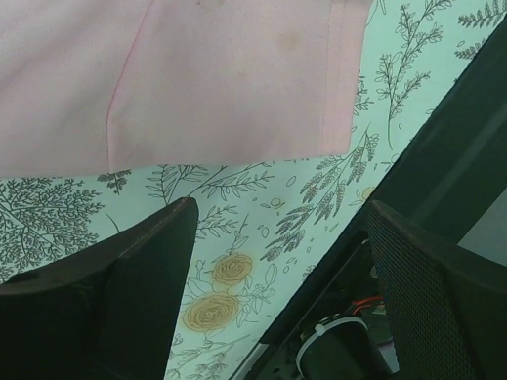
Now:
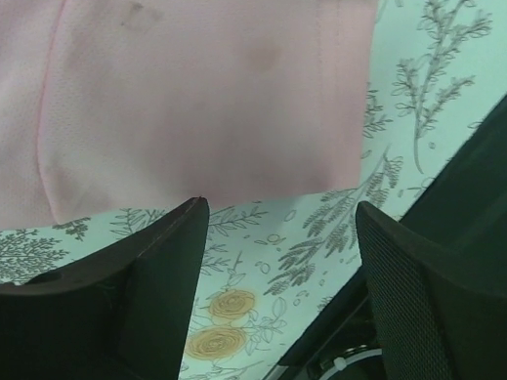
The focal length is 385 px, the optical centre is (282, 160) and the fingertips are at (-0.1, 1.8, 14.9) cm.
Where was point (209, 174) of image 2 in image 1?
[238, 134]
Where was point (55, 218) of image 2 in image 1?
[109, 164]
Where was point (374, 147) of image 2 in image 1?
[359, 124]
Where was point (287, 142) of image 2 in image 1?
[298, 112]
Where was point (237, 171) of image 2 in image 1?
[258, 135]
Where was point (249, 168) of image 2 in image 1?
[267, 133]
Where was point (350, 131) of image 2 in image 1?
[344, 108]
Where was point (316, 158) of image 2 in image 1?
[317, 129]
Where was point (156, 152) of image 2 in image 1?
[200, 112]
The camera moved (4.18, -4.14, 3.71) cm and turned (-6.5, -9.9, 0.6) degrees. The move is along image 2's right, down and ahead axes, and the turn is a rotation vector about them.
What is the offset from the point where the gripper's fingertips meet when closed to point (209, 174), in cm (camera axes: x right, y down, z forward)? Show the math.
Same point in image 1: (238, 134)
Lens distortion: small
Without the rotation = (238, 134) rotated by (6.5, 9.9, -0.6) degrees = (304, 90)
Parallax in x = 304 - 209 = 95 px
Pixels from centre = 304 - 282 = 22 px
Depth = (focal length · move right - pixels from centre · move ahead) / parallax = (385 · 4.18 - 22 · 3.71) / 95 = (1609.3 - 81.62) / 95 = 1527.68 / 95 = 16.1 cm
Right of the camera = (x - centre x) · depth / focal length = (209 - 282) · 16.1 / 385 = -3.1 cm
Down from the camera = (y - centre y) · depth / focal length = (174 - 160) · 16.1 / 385 = 0.6 cm
Offset = (right, down, depth) - fingertips = (-3.1, 0.6, 16.1) - (-0.1, 1.8, 14.9) = (-3.0, -1.2, 1.2) cm
Between the fingers? no
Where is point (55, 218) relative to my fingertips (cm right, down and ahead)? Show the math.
Same point in image 1: (109, 164)
Lens distortion: small
Without the rotation = (109, 164) rotated by (6.5, 9.9, -0.6) degrees = (183, 123)
Parallax in x = 183 - 55 = 128 px
Pixels from centre = 183 - 282 = -99 px
Depth = (focal length · move right - pixels from centre · move ahead) / parallax = (385 · 4.18 - (-99) · 3.71) / 128 = (1609.3 - (-367.29)) / 128 = 1976.59 / 128 = 15.4 cm
Right of the camera ≈ -9.2 cm
Down from the camera ≈ 2.3 cm
Offset = (right, down, depth) - fingertips = (-9.2, 2.3, 15.4) - (-0.1, 1.8, 14.9) = (-9.1, 0.5, 0.5) cm
Between the fingers? no
